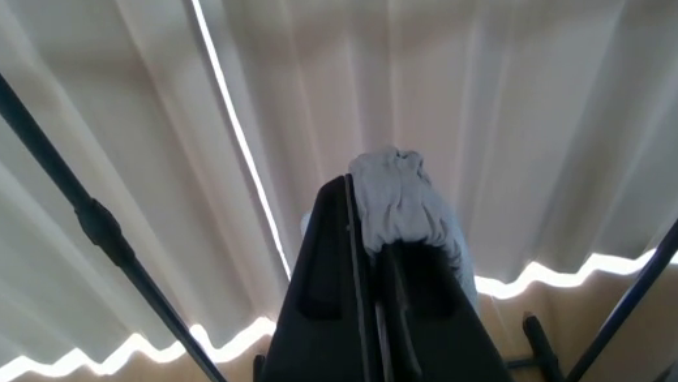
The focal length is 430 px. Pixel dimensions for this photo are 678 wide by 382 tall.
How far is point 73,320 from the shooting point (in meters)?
1.068

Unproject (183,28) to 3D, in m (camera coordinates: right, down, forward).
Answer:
(-0.217, -0.226, 0.587)

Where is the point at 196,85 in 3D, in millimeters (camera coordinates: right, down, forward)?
(-222, -163, 653)

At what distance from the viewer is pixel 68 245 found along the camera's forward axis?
2.903 ft

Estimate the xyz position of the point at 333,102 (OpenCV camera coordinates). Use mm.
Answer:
(-12, -147, 710)

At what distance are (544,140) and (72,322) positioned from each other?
121.2cm

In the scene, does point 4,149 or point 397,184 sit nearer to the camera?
point 397,184

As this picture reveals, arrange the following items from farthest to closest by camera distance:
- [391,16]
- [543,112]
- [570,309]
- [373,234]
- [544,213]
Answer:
[570,309] → [544,213] → [543,112] → [391,16] → [373,234]

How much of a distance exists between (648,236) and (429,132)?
2.515 ft

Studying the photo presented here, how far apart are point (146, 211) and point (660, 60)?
945 millimetres

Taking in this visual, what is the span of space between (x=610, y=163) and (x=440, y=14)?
53.1 cm

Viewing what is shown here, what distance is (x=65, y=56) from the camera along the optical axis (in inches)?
23.01

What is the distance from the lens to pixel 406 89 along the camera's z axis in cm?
71.2

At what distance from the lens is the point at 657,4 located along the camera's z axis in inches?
25.54

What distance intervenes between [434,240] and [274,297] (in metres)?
1.029

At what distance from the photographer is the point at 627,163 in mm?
897

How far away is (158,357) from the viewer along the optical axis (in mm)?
1188

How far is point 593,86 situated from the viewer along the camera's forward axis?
743 mm

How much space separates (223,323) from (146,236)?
0.402 meters

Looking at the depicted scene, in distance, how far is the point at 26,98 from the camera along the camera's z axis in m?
0.634

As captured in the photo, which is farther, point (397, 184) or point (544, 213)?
point (544, 213)

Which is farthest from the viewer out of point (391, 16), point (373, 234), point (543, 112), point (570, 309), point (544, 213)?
point (570, 309)
